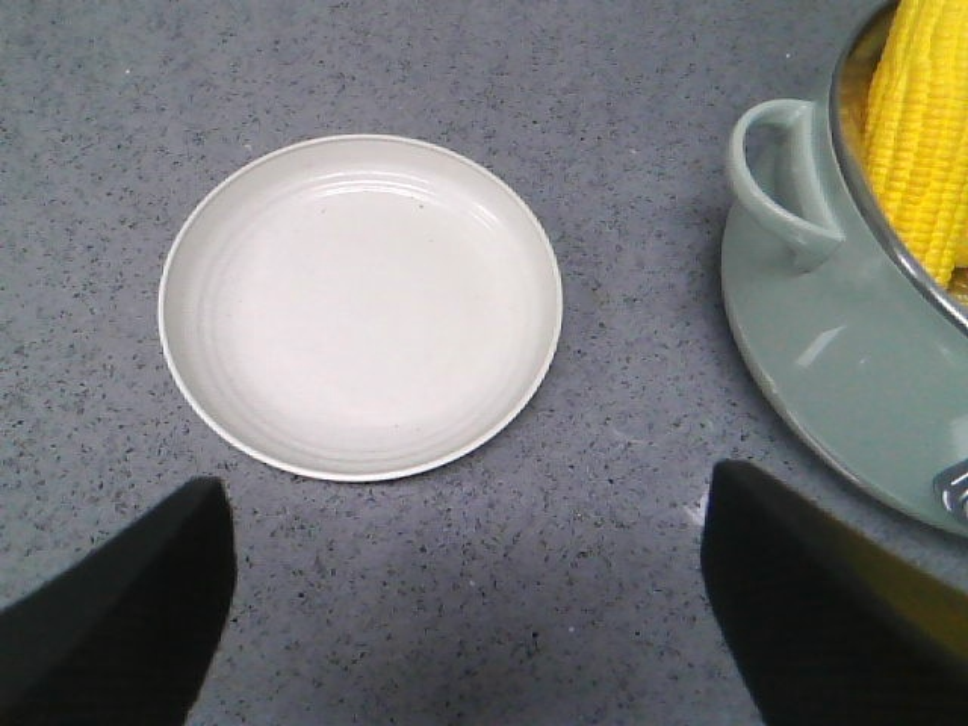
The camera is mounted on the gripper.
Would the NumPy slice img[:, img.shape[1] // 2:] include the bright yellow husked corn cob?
yes
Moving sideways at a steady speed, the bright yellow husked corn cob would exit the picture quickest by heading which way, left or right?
right
